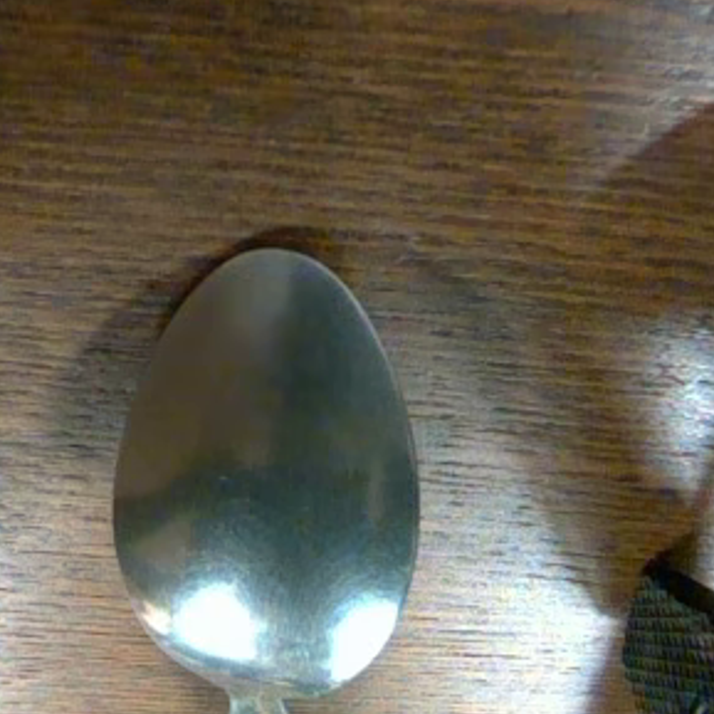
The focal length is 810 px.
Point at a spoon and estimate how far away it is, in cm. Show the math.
Pixel: (268, 487)
Opposite edges: (114, 512), (416, 512)
Size in the image = 416 − 114 = 302 px
True size ≈ 2.8 cm
Depth = focal length × true size / size in the image = 810 × 2.8 / 302 = 7.5 cm
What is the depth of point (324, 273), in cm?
6.7
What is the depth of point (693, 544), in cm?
9.0
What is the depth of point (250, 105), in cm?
6.0
